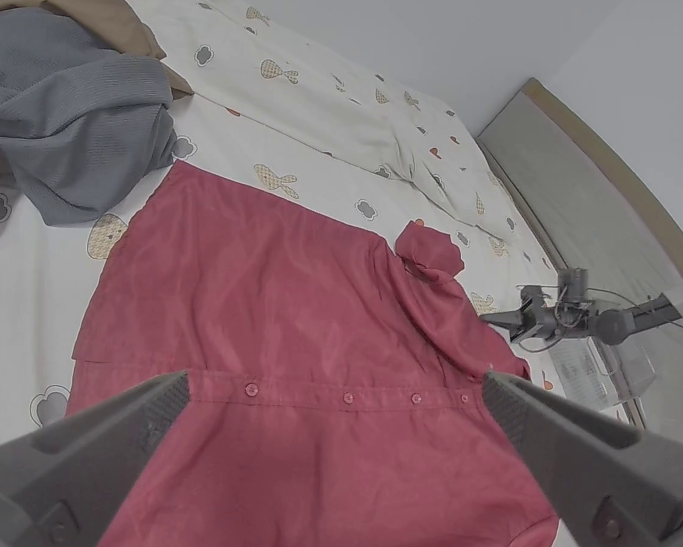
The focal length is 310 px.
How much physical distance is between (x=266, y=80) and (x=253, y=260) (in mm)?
395

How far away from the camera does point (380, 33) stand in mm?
850

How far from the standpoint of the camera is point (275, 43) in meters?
0.664

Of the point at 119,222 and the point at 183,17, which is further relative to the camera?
the point at 183,17

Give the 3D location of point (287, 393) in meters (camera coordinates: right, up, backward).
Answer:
(-0.052, -0.119, -0.303)

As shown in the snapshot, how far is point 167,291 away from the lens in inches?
11.22

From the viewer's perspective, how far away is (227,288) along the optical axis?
32.5 cm

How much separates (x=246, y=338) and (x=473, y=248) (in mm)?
582

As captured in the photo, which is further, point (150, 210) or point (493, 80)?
point (493, 80)

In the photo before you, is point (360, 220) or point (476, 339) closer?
point (476, 339)

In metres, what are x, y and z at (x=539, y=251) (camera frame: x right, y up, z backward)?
(0.701, 0.060, -1.005)

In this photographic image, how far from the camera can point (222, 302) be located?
1.032ft

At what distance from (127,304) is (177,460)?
0.144 meters

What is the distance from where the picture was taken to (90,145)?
23.0 cm

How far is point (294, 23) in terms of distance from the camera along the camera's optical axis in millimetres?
764

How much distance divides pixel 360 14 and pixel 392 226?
751 millimetres

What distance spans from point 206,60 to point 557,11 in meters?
1.380

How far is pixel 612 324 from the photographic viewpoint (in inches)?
16.61

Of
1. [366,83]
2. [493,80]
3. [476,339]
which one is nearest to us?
[476,339]

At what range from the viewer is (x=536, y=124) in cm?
108.5

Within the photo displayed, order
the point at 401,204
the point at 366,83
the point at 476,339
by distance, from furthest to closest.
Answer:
the point at 366,83 > the point at 401,204 > the point at 476,339

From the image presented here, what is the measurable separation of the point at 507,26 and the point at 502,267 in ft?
3.173

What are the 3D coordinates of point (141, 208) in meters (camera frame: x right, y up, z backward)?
(-0.229, 0.069, -0.314)
